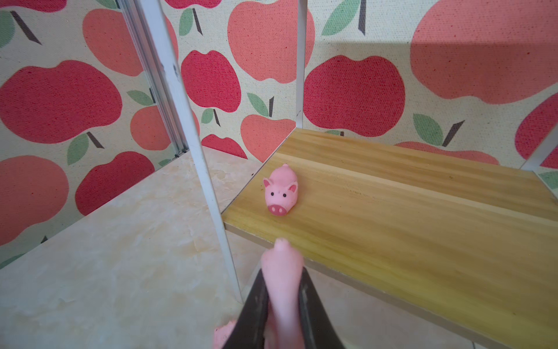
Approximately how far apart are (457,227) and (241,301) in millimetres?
258

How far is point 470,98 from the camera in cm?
29.3

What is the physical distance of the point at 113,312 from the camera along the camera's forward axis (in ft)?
0.88

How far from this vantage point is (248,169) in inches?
20.46

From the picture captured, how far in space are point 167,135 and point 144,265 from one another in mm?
407

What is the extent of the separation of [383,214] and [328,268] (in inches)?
2.95

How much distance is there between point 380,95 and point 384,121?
46mm

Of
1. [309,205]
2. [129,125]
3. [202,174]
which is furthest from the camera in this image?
[129,125]

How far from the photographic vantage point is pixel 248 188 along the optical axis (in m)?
0.21

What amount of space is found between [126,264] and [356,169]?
387 millimetres

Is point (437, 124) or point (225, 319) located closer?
point (225, 319)

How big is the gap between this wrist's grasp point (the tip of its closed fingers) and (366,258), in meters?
0.09

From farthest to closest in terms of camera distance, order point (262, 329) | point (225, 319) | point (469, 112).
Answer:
point (469, 112) → point (225, 319) → point (262, 329)

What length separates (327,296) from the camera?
10.90 inches

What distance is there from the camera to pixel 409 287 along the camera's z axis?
133 millimetres

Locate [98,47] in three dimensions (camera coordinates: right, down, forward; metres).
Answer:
(-0.396, -0.240, 0.420)

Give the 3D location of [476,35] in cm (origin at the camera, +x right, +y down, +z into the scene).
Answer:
(26.2, -16.4, 26.1)

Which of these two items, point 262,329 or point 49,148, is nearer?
point 262,329

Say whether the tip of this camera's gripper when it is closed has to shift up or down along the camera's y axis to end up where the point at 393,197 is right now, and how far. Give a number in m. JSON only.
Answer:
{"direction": "up", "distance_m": 0.021}

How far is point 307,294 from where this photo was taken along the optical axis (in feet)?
0.24

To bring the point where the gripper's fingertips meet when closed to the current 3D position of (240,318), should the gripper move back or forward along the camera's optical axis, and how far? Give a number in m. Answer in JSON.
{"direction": "back", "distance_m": 0.031}

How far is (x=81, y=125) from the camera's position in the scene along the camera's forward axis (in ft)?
1.39

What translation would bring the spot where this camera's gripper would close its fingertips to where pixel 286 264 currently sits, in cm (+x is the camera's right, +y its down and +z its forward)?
(0.3, -1.2, -1.4)

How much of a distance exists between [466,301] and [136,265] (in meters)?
0.41

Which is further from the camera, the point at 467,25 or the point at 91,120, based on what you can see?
the point at 91,120

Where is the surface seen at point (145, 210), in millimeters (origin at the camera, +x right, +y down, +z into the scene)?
(-289, 89, 413)

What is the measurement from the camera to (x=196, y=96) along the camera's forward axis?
0.53 m
